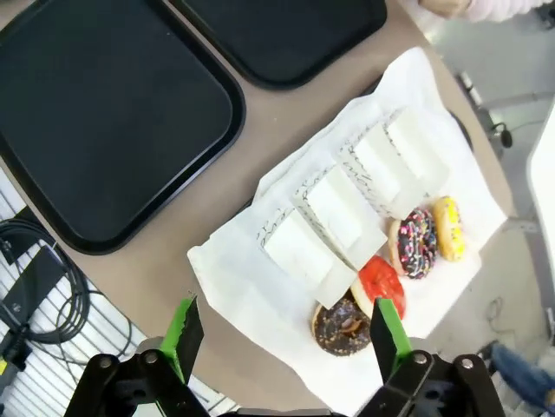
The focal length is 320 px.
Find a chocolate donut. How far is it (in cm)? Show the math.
Location: (340, 327)
Endpoints: (315, 340), (365, 314)
Apparent size = √((365 - 315)² + (340 - 314)²) = 56 px
Real size ≈ 5.9 cm
Depth = focal length × real size / apparent size = 320 × 5.9 / 56 = 33.7 cm
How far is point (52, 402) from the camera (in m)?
0.436
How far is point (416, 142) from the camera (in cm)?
30.1
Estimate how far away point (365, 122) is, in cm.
28.6
